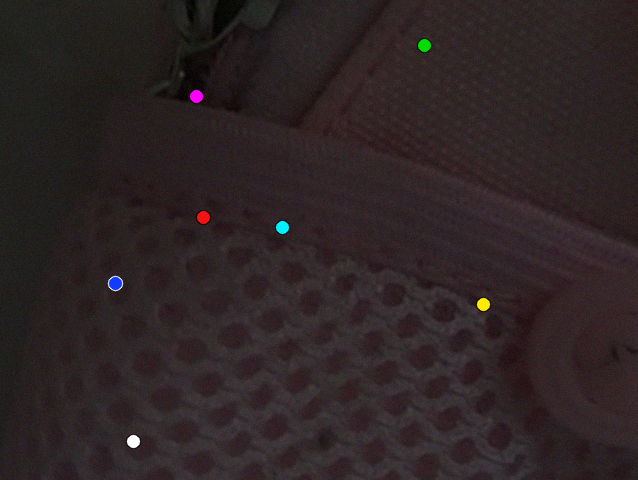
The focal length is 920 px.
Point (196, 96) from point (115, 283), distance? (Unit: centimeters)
2.0 cm

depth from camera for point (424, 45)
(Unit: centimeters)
7.8 cm

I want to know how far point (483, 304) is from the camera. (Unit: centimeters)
7.9 cm

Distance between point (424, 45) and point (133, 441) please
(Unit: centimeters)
4.2 cm

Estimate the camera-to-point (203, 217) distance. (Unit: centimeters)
8.0 cm

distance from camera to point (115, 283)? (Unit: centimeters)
8.1 cm

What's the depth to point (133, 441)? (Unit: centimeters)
7.9 cm

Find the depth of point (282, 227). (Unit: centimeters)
7.8 cm

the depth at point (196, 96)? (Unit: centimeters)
8.8 cm

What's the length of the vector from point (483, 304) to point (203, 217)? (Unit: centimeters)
2.4 cm

